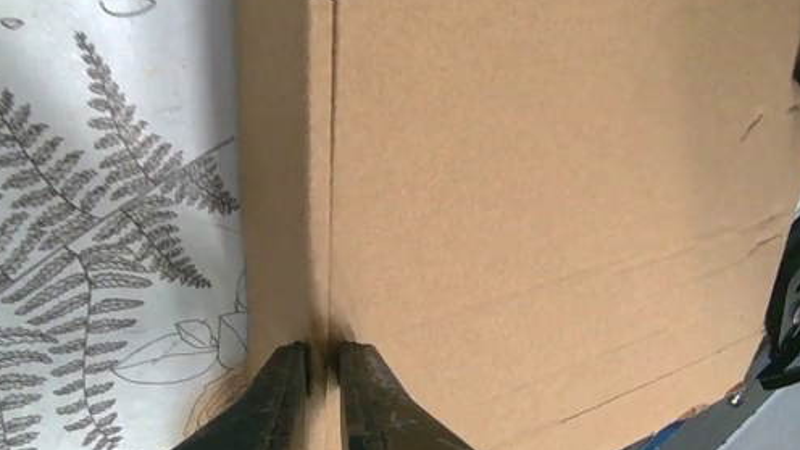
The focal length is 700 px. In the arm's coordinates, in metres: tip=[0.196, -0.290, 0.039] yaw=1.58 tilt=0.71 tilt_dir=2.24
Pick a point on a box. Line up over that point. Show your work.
Box: at (529, 118)
Going straight down, the gripper lands at: (330, 357)
Offset right in the picture ≈ 0.050 m
Offset up in the picture ≈ 0.046 m
Picture right, in the arm's axes = (cos(yaw), sin(yaw)) = (cos(1.58), sin(1.58)) = (-0.009, 1.000)
Picture up, in the arm's axes = (-sin(yaw), cos(yaw)) = (-1.000, -0.009)
Move = offset right × picture right + offset up × picture up = 0.050 × (-0.009, 1.000) + 0.046 × (-1.000, -0.009) = (-0.046, 0.050) m
New position = tip + move = (0.196, -0.290) + (-0.046, 0.050) = (0.150, -0.240) m
Length of the move = √((-0.046)² + 0.050²) = 0.068 m
Lined up before moving (within 0.02 m)? 0.068 ≥ 0.02, so no
